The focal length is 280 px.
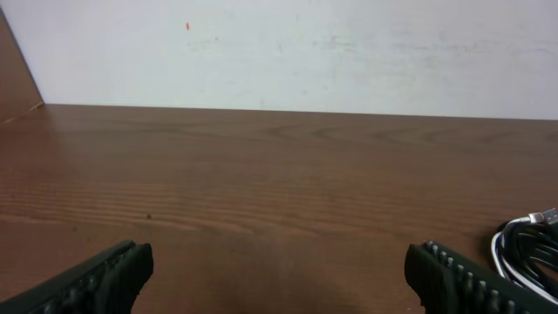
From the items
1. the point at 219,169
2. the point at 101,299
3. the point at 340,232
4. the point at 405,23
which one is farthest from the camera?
the point at 405,23

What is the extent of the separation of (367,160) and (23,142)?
586 millimetres

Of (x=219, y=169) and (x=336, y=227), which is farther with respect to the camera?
(x=219, y=169)

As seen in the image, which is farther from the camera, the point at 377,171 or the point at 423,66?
the point at 423,66

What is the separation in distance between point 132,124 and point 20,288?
351 mm

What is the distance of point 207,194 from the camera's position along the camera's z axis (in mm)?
377

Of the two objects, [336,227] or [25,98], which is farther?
[25,98]

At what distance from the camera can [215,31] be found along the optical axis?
0.545 m

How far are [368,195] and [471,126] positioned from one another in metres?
0.351

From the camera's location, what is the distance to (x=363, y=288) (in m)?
0.265

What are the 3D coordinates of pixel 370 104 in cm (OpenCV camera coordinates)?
(19.0, -11.3, 60.5)

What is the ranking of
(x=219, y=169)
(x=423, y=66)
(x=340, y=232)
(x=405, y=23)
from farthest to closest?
1. (x=423, y=66)
2. (x=405, y=23)
3. (x=219, y=169)
4. (x=340, y=232)

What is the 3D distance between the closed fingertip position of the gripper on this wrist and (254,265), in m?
0.205

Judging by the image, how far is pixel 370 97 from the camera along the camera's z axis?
0.597 m

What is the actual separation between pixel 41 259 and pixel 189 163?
0.679ft

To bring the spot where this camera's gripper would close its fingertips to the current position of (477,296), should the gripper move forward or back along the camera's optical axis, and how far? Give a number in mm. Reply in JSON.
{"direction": "back", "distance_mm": 26}

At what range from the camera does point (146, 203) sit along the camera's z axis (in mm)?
358

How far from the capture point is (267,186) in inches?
15.53

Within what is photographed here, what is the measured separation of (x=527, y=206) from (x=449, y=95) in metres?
0.295

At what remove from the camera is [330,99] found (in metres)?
0.604

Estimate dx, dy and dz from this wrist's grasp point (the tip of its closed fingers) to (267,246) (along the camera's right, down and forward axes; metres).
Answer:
(-0.014, 0.062, 0.209)

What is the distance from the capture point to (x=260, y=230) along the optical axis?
324mm

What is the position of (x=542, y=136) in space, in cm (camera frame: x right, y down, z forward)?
(50.5, -4.0, 54.0)

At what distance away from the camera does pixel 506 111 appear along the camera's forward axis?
0.600 m

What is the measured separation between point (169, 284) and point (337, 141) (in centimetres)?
35.2

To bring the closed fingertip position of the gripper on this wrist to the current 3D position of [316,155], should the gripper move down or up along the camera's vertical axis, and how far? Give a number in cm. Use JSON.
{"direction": "up", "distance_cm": 3.6}

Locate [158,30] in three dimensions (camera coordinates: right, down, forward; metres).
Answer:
(-0.239, -0.246, 0.548)
